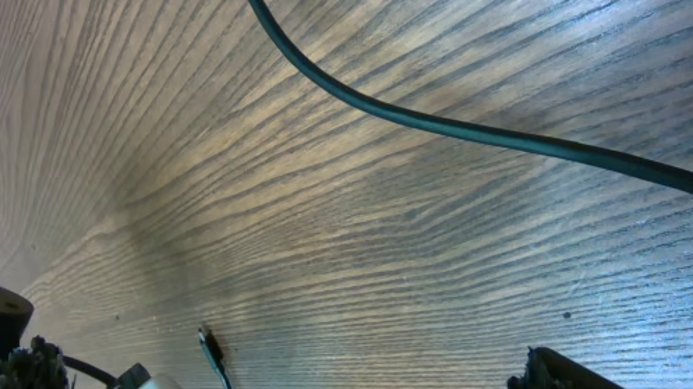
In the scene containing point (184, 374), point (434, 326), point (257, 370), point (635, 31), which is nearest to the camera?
point (635, 31)

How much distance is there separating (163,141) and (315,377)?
15.6 centimetres

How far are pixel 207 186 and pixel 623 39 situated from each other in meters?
0.189

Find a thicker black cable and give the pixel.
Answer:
(451,124)

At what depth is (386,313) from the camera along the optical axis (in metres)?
0.201

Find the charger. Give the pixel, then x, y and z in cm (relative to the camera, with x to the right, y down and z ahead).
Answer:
(207, 340), at (-9.4, 9.9, 29.7)

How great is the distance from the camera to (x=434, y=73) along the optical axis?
150mm

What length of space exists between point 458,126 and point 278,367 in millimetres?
192

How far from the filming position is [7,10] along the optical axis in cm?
28.6

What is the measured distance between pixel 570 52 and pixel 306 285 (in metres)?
0.150

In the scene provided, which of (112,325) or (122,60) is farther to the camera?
(112,325)

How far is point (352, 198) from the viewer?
0.188 metres

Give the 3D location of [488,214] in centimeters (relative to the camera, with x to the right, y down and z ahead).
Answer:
(4.8, 0.7, 15.8)

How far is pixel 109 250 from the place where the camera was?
336mm

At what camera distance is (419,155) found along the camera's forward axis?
0.537 ft

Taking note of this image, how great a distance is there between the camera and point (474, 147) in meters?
0.152

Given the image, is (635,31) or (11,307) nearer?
(635,31)

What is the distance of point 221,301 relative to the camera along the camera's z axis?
0.274m

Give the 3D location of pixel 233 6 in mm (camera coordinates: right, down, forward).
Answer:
(-46, -77, 183)
